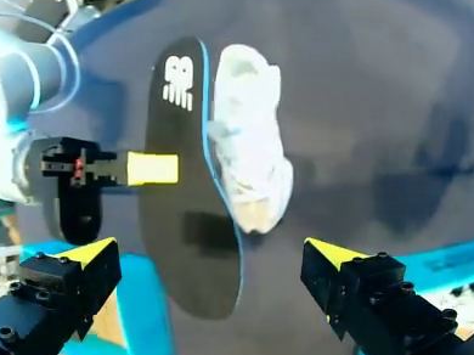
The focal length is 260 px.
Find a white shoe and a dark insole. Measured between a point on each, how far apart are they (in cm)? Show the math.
White shoe: pixel (244, 136), depth: about 30.0 cm
Dark insole: pixel (191, 236), depth: about 20.0 cm
Difference across the image: about 10.1 cm
Depth difference = 30.0 - 20.0 = 10.0 cm
Distance = sqrt(difference across the image^2 + depth difference^2) = sqrt(10.1^2 + 10.0^2) = 14.2 cm
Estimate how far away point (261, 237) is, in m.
0.415
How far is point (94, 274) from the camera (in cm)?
7.8
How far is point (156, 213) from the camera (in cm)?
21.3
